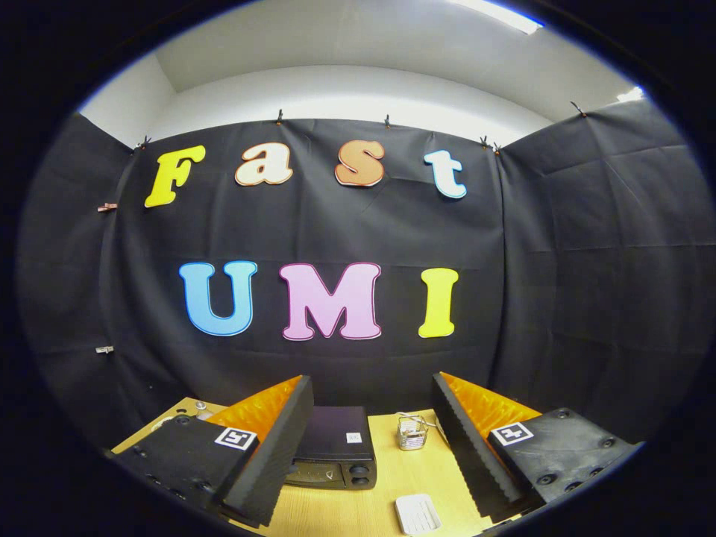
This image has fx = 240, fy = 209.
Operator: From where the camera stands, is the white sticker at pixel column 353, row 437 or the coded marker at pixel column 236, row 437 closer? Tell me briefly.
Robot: The coded marker sits closer.
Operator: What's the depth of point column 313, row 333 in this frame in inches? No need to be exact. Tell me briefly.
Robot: Roughly 33 inches from the viewpoint.
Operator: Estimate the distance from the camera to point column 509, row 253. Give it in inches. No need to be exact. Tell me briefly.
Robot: I'd estimate 39 inches.
